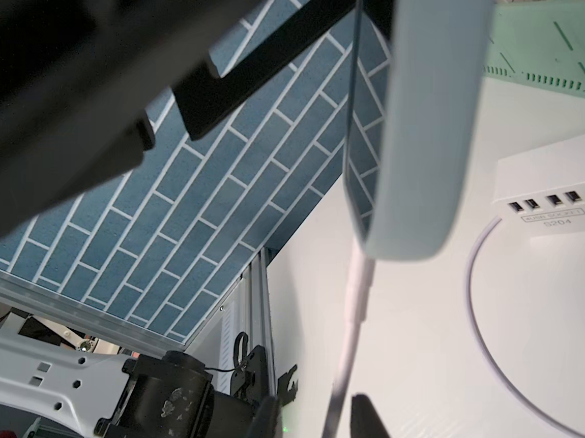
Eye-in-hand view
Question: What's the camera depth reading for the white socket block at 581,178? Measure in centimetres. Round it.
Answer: roughly 18 cm

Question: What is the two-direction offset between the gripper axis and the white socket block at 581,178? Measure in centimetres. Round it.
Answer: right by 15 cm / up by 2 cm

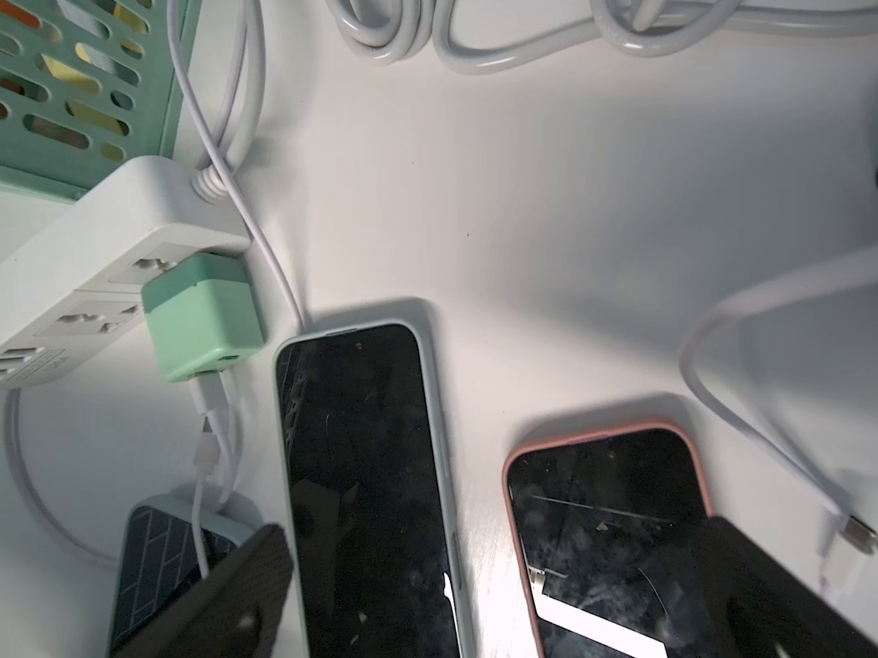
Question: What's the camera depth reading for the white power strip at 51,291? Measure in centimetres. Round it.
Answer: roughly 18 cm

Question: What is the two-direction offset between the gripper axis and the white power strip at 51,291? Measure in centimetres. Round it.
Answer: left by 19 cm / up by 1 cm

